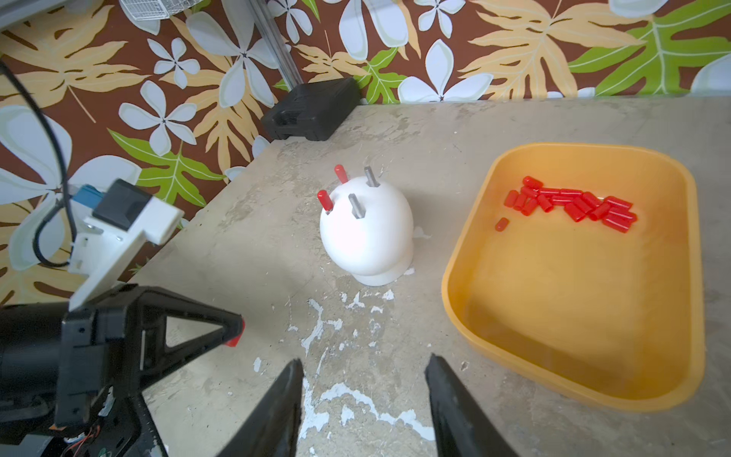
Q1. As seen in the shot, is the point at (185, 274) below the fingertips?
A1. No.

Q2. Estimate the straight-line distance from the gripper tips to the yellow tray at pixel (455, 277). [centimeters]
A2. Approximately 18.5 centimeters.

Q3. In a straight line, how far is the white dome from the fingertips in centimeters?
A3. Approximately 18.4 centimeters.

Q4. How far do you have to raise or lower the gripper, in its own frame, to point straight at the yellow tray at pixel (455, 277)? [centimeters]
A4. 6.8 centimeters down.

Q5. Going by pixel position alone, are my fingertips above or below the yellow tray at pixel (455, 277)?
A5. Below.

